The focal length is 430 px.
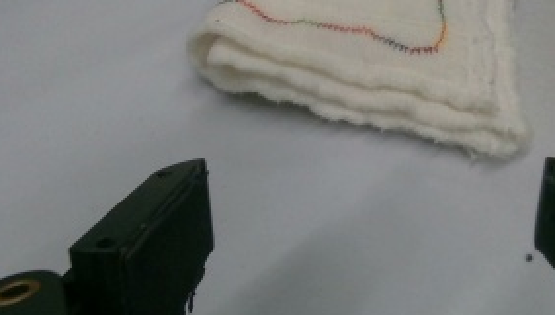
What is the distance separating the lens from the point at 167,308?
0.260 ft

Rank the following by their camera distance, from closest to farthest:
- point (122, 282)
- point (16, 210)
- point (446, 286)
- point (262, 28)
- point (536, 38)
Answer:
1. point (122, 282)
2. point (446, 286)
3. point (16, 210)
4. point (262, 28)
5. point (536, 38)

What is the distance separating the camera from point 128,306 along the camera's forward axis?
0.223 feet

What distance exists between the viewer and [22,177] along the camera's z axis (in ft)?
0.555

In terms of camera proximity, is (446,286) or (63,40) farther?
(63,40)

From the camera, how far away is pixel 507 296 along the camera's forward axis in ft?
0.436

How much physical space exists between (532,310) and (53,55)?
0.221m

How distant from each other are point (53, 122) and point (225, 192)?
0.079 m

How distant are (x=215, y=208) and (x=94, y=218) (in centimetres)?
4.2

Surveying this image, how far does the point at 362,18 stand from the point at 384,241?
103mm

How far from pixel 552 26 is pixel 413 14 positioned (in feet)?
0.280

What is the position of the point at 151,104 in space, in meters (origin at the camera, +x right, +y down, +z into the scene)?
(-0.052, -0.022, 0.187)

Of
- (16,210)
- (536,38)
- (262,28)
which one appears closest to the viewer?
(16,210)

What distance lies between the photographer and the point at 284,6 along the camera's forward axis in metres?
0.192

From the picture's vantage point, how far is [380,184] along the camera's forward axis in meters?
0.160

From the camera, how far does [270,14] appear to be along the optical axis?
0.188 meters

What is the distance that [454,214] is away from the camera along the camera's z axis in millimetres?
151

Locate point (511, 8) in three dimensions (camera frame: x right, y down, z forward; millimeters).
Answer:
(120, -76, 204)

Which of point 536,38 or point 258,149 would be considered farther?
point 536,38

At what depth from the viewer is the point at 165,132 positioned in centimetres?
17.8

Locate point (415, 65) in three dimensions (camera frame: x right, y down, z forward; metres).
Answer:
(0.058, -0.039, 0.174)

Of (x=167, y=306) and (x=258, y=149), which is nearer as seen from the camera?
(x=167, y=306)
